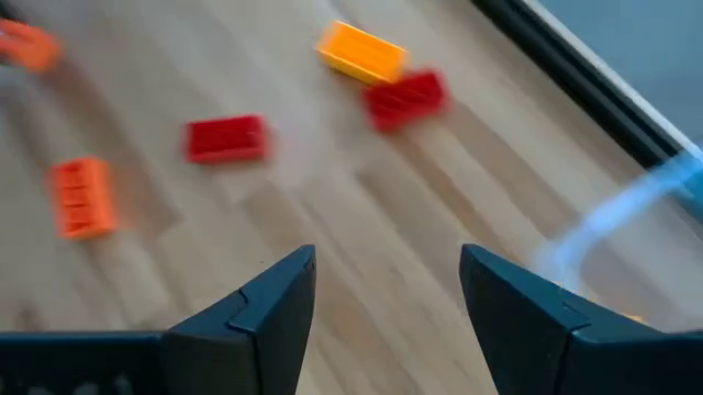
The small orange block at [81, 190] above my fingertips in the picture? Yes.
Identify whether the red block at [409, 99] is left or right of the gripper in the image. Right for the red block at [409, 99].
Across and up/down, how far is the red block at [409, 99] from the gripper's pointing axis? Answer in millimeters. The in-plane displacement from the gripper axis to the red block at [409, 99] amounts to 30 mm to the right and 30 mm up.
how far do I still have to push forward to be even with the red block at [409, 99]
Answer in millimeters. 201 mm more.
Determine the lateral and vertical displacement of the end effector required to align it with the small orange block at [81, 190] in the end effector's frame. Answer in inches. You'd move 9.5 in to the left and 1.6 in down.
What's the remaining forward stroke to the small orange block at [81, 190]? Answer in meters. Still 0.182 m.
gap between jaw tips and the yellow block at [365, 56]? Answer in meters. I'd put it at 0.233 m.
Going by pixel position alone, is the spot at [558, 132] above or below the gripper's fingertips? The spot at [558, 132] appears above the gripper's fingertips in the picture.
